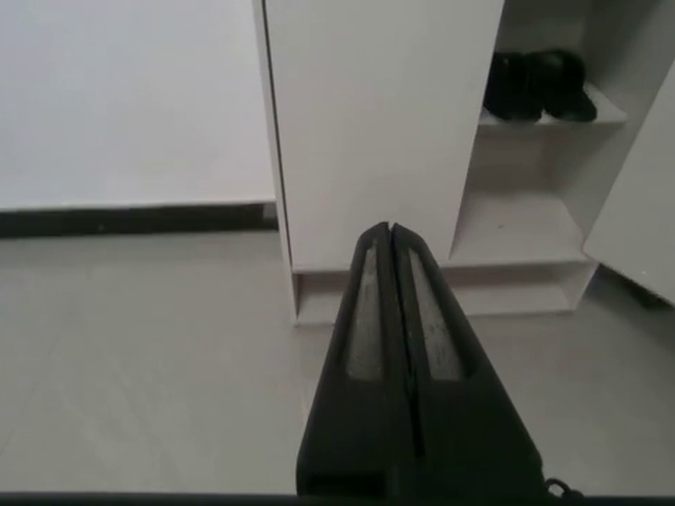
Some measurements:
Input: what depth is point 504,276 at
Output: about 39.6 inches
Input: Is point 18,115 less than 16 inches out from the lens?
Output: no
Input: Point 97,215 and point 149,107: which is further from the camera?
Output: point 97,215
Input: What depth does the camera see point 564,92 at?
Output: about 30.0 inches
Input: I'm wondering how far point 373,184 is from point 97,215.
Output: about 27.7 inches
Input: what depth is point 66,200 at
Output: about 41.1 inches
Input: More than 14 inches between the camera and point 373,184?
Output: yes
